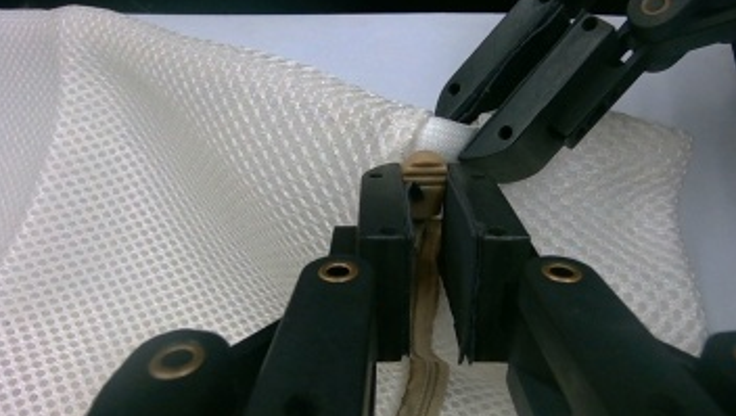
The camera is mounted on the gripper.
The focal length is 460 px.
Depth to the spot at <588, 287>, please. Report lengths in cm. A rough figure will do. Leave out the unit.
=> 7
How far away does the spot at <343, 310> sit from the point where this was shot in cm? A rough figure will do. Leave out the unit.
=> 6
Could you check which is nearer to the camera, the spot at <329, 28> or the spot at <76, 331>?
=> spot at <76, 331>
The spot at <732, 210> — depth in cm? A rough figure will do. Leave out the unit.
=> 18
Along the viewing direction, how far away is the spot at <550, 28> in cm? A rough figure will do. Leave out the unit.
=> 12
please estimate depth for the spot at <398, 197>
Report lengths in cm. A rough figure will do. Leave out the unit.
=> 9
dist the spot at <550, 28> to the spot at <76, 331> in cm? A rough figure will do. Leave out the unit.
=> 20
